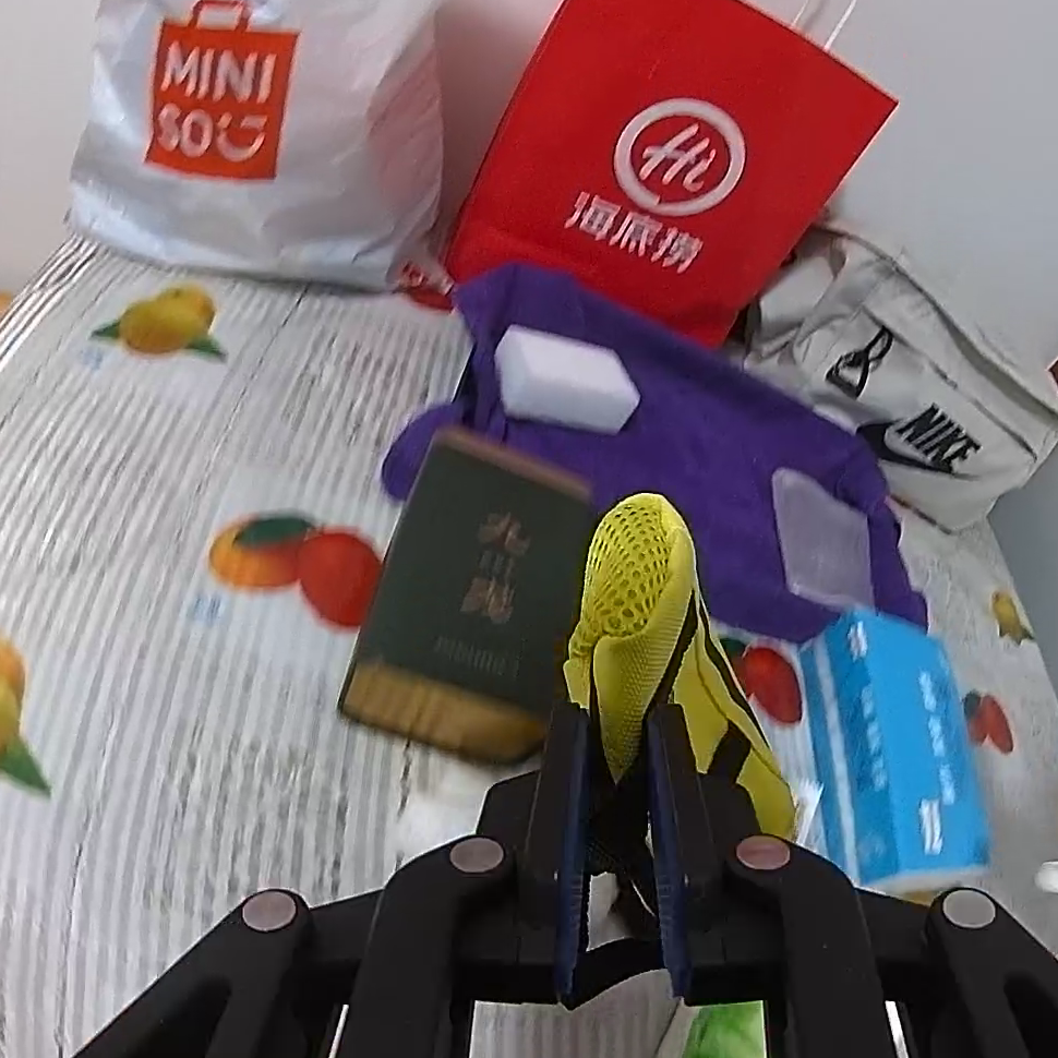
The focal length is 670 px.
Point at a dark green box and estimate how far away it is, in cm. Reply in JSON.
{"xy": [478, 598], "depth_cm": 24.4}
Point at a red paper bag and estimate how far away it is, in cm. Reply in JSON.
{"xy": [668, 156], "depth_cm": 38.1}
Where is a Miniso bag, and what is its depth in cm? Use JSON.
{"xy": [263, 70], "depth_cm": 22.7}
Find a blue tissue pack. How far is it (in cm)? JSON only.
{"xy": [896, 754], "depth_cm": 31.6}
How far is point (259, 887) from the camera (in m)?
0.198
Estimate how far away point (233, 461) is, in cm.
29.0
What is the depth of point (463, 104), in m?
0.405
